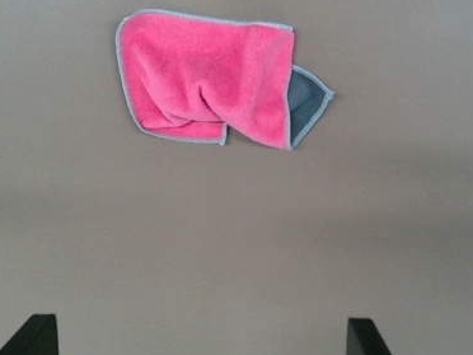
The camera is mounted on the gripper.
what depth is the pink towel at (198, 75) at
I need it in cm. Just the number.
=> 55.0
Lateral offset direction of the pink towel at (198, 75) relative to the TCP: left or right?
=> left
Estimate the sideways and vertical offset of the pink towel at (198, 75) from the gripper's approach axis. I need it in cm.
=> left: 3.1 and up: 9.5
